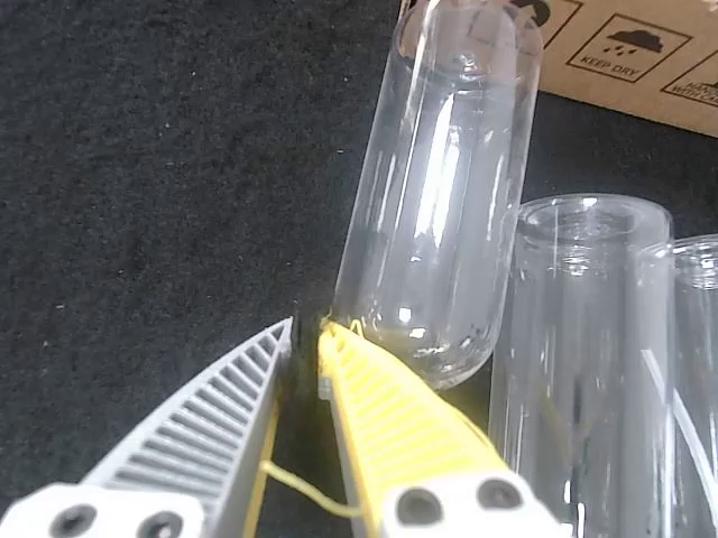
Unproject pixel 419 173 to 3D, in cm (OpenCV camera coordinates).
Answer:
(1.8, -2.2, 12.4)

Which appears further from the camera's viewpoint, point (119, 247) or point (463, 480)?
point (119, 247)

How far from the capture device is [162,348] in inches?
5.29

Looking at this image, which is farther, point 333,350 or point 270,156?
point 270,156

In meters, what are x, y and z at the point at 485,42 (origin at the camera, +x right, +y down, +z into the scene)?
(0.035, -0.056, 0.130)

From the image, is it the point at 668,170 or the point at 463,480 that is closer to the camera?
the point at 463,480

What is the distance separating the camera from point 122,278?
0.449 ft

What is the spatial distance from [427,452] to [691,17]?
11.8 centimetres

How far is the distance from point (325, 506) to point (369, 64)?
0.129m

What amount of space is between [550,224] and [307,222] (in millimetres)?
66

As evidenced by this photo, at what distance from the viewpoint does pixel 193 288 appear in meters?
0.139

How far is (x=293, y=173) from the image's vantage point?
150 mm

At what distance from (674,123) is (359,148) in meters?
0.103

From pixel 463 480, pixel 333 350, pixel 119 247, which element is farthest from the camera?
pixel 119 247

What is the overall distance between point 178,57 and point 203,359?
0.295ft

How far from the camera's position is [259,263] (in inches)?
5.62

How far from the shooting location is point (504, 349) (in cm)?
13.7

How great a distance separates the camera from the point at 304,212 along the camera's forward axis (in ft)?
0.485

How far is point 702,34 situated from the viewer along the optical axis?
12.4 cm

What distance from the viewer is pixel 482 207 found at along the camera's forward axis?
0.401ft

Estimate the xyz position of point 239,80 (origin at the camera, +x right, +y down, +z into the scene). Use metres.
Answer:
(-0.032, -0.055, 0.155)

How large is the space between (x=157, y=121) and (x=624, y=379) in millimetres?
142

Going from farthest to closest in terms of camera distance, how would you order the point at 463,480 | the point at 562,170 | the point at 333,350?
1. the point at 562,170
2. the point at 333,350
3. the point at 463,480
